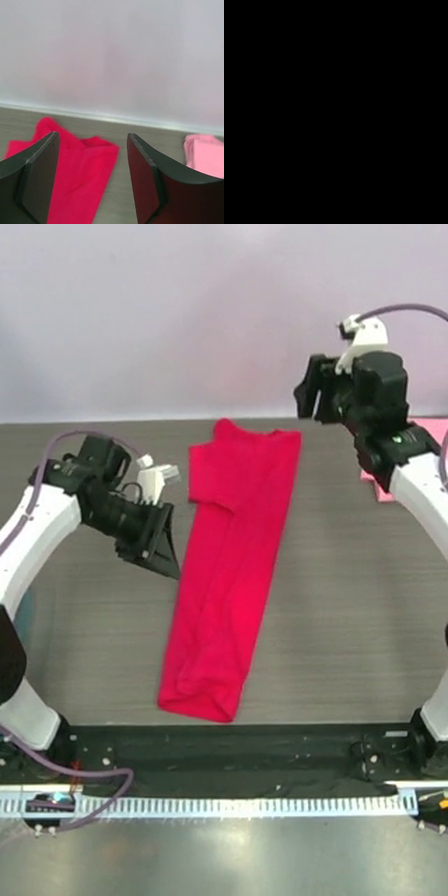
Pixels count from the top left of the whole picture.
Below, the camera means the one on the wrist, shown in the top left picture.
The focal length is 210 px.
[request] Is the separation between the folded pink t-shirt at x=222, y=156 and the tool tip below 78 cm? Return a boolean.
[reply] true
